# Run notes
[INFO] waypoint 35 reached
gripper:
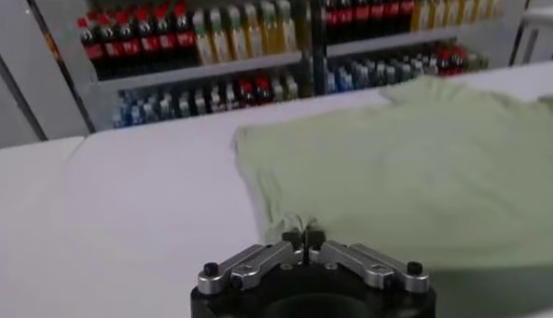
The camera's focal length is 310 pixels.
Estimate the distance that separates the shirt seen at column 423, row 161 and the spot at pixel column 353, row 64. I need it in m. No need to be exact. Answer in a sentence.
The spot at pixel column 353, row 64 lies at a distance from the shirt seen at column 423, row 161 of about 1.2 m.
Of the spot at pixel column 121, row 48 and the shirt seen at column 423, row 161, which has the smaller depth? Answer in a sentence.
For the spot at pixel column 121, row 48 versus the shirt seen at column 423, row 161, closer to the camera is the shirt seen at column 423, row 161.
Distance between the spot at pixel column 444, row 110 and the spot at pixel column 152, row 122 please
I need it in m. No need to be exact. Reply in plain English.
Straight-line distance, the spot at pixel column 444, row 110 to the spot at pixel column 152, row 122: 1.2 m.
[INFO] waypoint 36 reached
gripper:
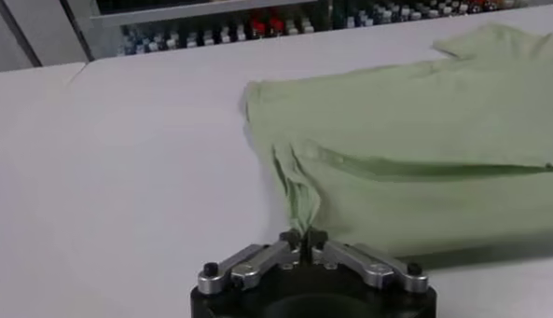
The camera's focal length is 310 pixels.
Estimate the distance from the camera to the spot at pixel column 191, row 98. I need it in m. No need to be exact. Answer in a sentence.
Seen from the camera, the spot at pixel column 191, row 98 lies at a depth of 0.5 m.
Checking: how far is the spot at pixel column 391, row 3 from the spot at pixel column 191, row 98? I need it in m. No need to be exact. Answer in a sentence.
The segment joining the spot at pixel column 391, row 3 and the spot at pixel column 191, row 98 has a length of 1.3 m.
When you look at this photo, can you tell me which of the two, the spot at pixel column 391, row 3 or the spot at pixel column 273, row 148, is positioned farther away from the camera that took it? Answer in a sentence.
From the camera's viewpoint, the farther of the spot at pixel column 391, row 3 and the spot at pixel column 273, row 148 is the spot at pixel column 391, row 3.
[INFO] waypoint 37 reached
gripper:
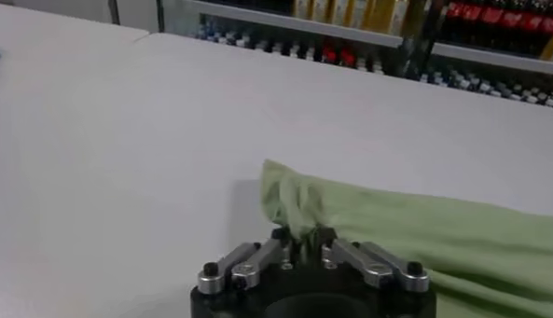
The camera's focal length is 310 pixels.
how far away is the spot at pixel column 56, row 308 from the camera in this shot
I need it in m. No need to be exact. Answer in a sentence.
Relative to the camera, the spot at pixel column 56, row 308 sits at a depth of 0.2 m.
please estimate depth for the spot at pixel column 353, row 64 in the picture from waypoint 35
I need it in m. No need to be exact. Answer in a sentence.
Relative to the camera, the spot at pixel column 353, row 64 in the picture from waypoint 35 sits at a depth of 1.5 m.
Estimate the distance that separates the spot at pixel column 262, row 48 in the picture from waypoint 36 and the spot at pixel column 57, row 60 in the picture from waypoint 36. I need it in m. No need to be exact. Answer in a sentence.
The spot at pixel column 262, row 48 in the picture from waypoint 36 and the spot at pixel column 57, row 60 in the picture from waypoint 36 are 1.8 m apart.
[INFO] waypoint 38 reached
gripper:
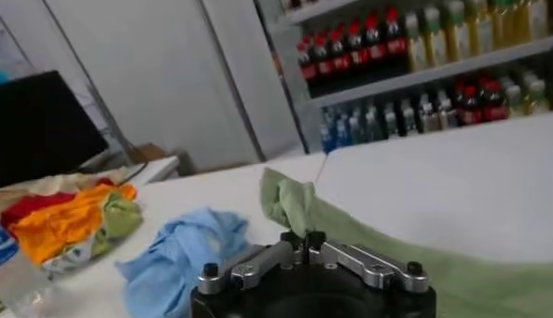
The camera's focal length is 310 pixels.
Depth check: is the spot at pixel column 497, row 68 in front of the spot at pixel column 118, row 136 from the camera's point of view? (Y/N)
Y
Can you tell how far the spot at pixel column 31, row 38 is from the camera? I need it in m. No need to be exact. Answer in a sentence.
The photo places the spot at pixel column 31, row 38 at a depth of 2.5 m.
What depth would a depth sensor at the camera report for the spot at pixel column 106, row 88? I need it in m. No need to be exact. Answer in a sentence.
The range from the camera to the spot at pixel column 106, row 88 is 2.5 m.
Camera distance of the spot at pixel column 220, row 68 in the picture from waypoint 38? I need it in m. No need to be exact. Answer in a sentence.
The z-distance from the camera to the spot at pixel column 220, row 68 in the picture from waypoint 38 is 2.1 m.
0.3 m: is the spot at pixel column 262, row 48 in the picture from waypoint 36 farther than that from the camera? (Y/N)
Y
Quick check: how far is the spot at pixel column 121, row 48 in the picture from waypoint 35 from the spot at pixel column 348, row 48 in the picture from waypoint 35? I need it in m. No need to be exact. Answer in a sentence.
A straight line from the spot at pixel column 121, row 48 in the picture from waypoint 35 to the spot at pixel column 348, row 48 in the picture from waypoint 35 would be 0.9 m long.
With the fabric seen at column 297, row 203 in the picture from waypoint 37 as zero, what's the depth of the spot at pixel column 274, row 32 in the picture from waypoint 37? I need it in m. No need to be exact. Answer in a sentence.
The extra depth of the spot at pixel column 274, row 32 in the picture from waypoint 37 over the fabric seen at column 297, row 203 in the picture from waypoint 37 is 1.2 m.
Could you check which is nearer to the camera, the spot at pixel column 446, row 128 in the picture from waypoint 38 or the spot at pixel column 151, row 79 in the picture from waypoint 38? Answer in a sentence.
Comparing the spot at pixel column 446, row 128 in the picture from waypoint 38 and the spot at pixel column 151, row 79 in the picture from waypoint 38, the smaller distance from the camera belongs to the spot at pixel column 446, row 128 in the picture from waypoint 38.
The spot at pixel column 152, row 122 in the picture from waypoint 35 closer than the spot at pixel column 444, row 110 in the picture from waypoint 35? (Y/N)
N
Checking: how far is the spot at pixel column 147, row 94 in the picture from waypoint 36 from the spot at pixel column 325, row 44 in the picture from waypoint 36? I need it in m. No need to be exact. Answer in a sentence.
The spot at pixel column 325, row 44 in the picture from waypoint 36 lies at a distance from the spot at pixel column 147, row 94 in the picture from waypoint 36 of about 0.3 m.
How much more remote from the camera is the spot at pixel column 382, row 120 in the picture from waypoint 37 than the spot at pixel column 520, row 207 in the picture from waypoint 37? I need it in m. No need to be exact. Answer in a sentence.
Relative to the camera, the spot at pixel column 382, row 120 in the picture from waypoint 37 is deeper than the spot at pixel column 520, row 207 in the picture from waypoint 37 by 0.1 m.
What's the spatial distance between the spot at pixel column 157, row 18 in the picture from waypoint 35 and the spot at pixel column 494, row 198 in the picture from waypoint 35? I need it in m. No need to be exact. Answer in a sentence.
In the real scene, the spot at pixel column 157, row 18 in the picture from waypoint 35 and the spot at pixel column 494, row 198 in the picture from waypoint 35 are separated by 1.3 m, point to point.
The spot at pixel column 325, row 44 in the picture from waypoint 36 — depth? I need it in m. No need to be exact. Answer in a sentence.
The spot at pixel column 325, row 44 in the picture from waypoint 36 sits 0.6 m from the camera.
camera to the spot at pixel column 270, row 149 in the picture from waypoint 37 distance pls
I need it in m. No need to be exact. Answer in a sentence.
Looking through the camera, the spot at pixel column 270, row 149 in the picture from waypoint 37 is about 0.3 m away.
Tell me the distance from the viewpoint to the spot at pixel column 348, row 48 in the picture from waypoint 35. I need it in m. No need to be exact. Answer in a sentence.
The camera is separated from the spot at pixel column 348, row 48 in the picture from waypoint 35 by 1.4 m.
